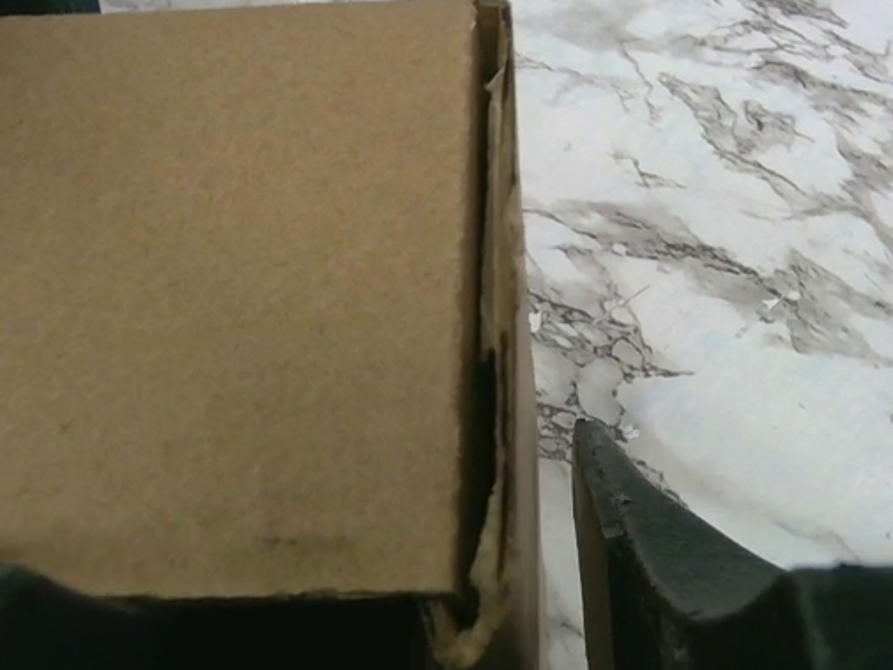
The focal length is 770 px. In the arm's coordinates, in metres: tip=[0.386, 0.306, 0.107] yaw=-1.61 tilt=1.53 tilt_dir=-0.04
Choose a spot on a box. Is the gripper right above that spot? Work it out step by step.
Box: pixel (154, 365)
Where the gripper would land: (520, 595)
Gap right in the image ~ -0.021 m
Gap up in the image ~ -0.043 m, after correcting for the viewing angle (in raw pixels, the point is above the landing spot)
Image right, in the arm's axes = (cos(yaw), sin(yaw)) = (cos(-1.61), sin(-1.61)) = (-0.039, -0.999)
Image up, in the arm's axes = (-sin(yaw), cos(yaw)) = (0.999, -0.039)
Move = gap right * image right + gap up * image up = -0.021 * (-0.039, -0.999) + (-0.043) * (0.999, -0.039) = (-0.042, 0.023) m
New position = tip + move = (0.386, 0.306) + (-0.042, 0.023) = (0.344, 0.329) m
Length of the move = sqrt((-0.042)**2 + 0.023**2) = 0.048 m
Lined up (within 0.02 m)? 0.048 >= 0.02, so no
